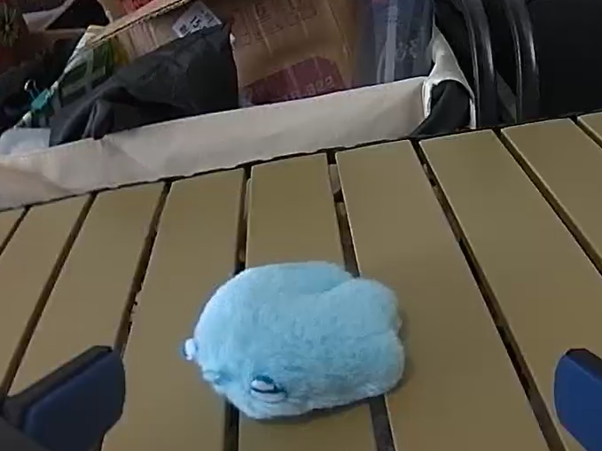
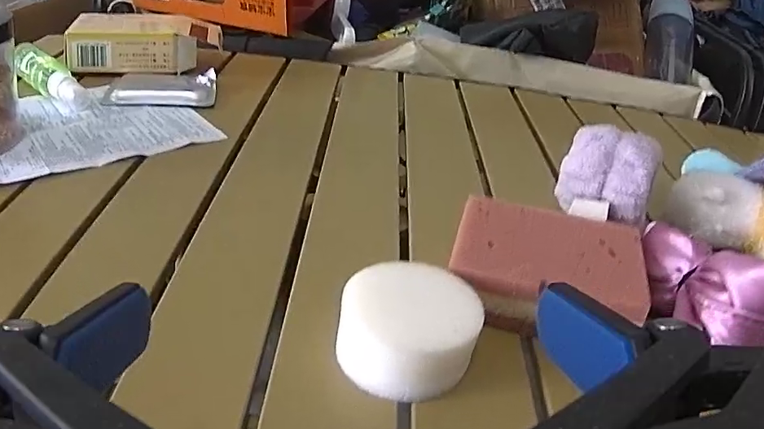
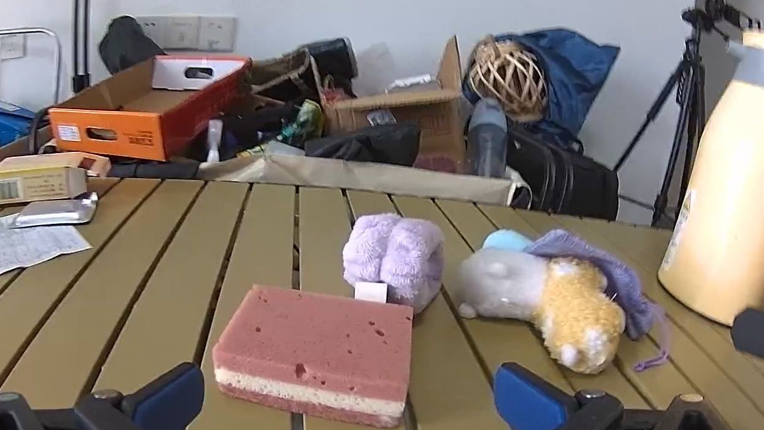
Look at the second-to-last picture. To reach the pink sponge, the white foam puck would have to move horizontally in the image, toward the right.
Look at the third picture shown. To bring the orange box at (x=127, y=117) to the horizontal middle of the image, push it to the right.
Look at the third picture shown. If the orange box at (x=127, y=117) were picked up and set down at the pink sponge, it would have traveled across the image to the right.
